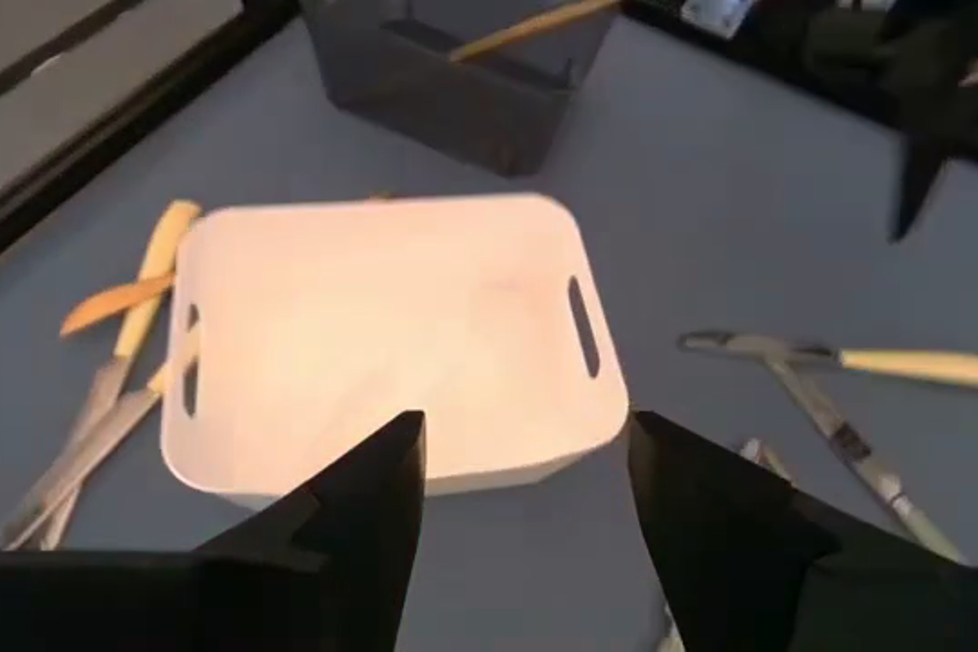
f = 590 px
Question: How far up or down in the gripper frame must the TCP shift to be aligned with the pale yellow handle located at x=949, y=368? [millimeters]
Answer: 97 mm down.

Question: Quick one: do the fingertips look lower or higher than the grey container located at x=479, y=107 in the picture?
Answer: Lower.

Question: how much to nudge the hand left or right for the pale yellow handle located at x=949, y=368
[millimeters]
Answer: 304 mm to the right.

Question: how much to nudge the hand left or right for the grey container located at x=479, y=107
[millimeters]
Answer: 6 mm to the left.

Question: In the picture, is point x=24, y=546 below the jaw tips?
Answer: Yes.

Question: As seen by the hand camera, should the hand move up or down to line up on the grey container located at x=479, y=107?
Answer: Up.

